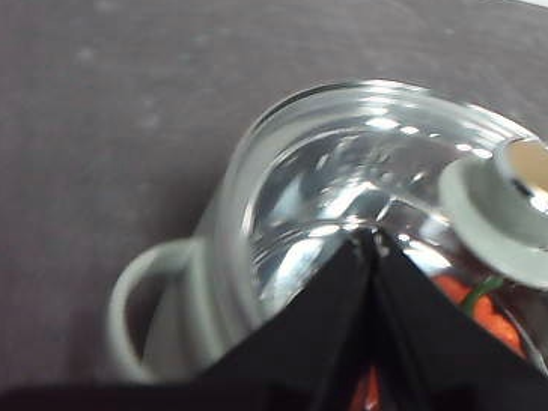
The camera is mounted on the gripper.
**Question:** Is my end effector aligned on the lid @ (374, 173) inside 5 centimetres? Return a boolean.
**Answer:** False

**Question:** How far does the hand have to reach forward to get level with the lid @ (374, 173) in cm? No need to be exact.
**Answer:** 23

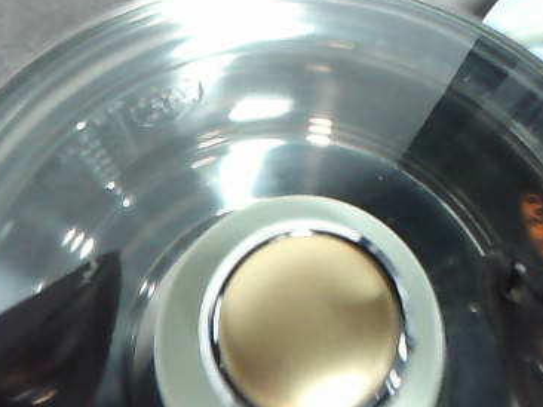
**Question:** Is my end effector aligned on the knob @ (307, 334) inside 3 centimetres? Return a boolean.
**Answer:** True

